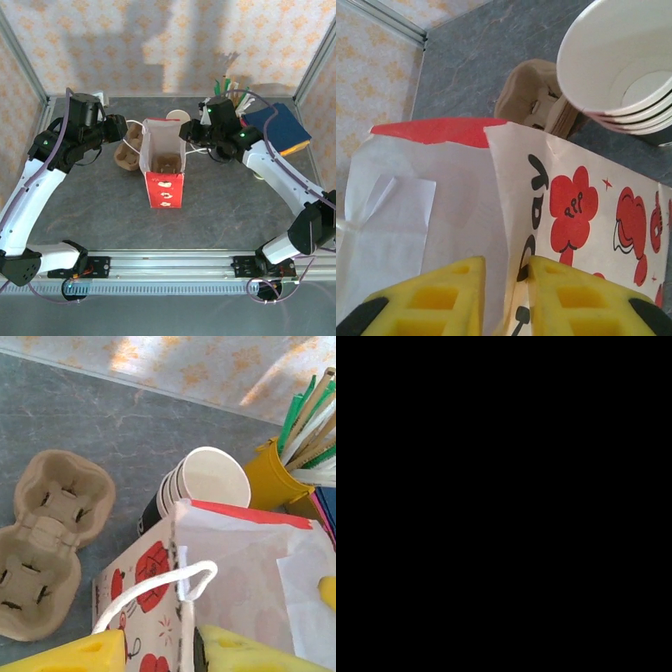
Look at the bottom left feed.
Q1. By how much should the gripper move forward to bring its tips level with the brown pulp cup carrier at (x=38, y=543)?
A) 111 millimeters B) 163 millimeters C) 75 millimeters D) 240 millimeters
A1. D

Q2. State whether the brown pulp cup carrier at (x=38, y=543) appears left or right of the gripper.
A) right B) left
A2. B

